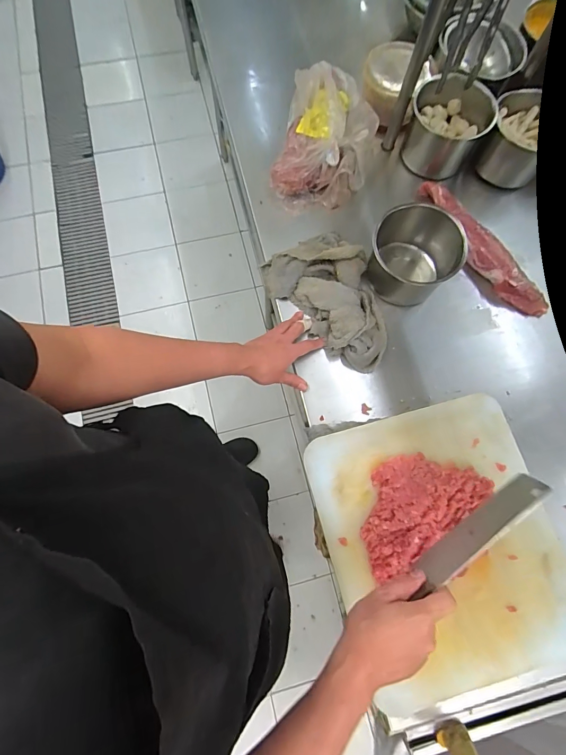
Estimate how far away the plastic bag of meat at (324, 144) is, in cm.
77.9
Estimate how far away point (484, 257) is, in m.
0.710
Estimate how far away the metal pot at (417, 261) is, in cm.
67.8
